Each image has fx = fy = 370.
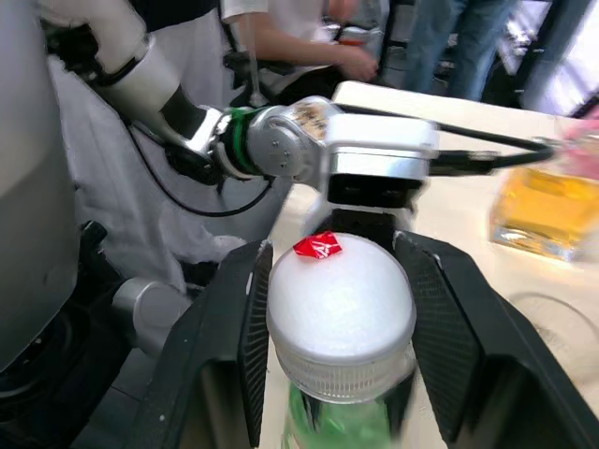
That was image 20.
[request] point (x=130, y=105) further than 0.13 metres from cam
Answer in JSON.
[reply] {"answer": true}
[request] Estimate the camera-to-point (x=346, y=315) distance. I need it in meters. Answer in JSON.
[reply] {"answer_m": 0.083}
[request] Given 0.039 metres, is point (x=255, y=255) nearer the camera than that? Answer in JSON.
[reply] {"answer": false}
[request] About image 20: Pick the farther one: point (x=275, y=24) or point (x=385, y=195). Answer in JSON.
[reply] {"answer": "point (x=275, y=24)"}
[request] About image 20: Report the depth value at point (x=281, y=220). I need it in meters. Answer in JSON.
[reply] {"answer_m": 0.415}
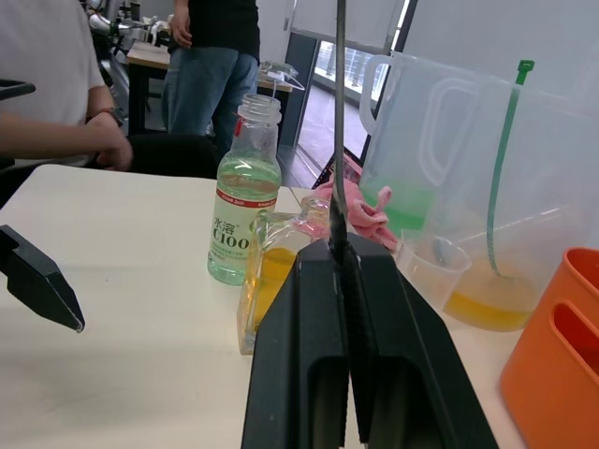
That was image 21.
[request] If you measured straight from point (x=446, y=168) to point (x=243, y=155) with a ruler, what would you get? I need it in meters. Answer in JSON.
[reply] {"answer_m": 0.271}
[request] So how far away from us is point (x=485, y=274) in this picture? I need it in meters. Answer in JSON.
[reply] {"answer_m": 0.438}
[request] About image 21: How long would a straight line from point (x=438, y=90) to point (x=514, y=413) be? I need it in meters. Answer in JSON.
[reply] {"answer_m": 0.373}
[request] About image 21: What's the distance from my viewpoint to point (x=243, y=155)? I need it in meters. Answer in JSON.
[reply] {"answer_m": 0.359}
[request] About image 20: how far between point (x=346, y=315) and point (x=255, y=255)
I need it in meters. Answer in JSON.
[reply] {"answer_m": 0.026}
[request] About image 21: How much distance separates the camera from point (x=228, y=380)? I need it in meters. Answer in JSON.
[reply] {"answer_m": 0.295}
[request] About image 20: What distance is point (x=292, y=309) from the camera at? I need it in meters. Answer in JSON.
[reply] {"answer_m": 0.086}
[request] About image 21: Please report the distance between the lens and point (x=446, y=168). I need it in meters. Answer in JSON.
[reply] {"answer_m": 0.472}
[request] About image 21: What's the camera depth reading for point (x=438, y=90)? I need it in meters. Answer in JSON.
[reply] {"answer_m": 0.471}
